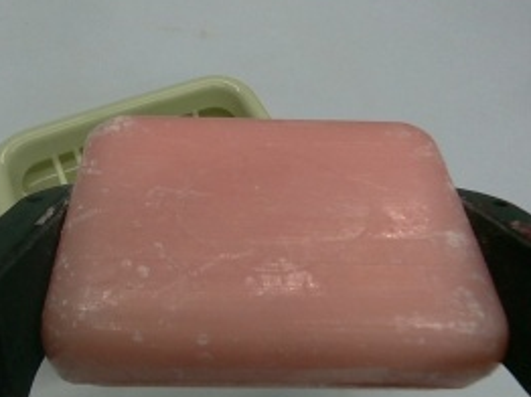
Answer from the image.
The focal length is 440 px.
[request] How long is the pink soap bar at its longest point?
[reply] 70 mm.
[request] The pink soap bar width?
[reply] 47 mm.
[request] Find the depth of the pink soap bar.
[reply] 70 mm.
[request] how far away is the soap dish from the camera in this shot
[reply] 192 mm.
